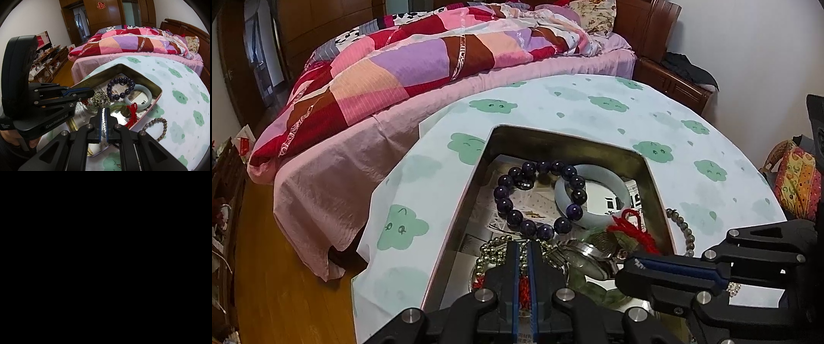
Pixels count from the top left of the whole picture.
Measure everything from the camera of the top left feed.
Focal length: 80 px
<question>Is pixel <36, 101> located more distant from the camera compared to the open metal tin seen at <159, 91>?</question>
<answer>no</answer>
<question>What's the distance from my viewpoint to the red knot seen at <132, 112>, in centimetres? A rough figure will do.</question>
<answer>14 centimetres</answer>
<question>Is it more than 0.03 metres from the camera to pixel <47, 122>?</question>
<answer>yes</answer>
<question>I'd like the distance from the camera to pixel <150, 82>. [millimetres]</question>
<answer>165 millimetres</answer>
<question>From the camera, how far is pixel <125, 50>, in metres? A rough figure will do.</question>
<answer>0.67 metres</answer>
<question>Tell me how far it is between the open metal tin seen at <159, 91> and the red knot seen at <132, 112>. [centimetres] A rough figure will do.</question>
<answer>8 centimetres</answer>
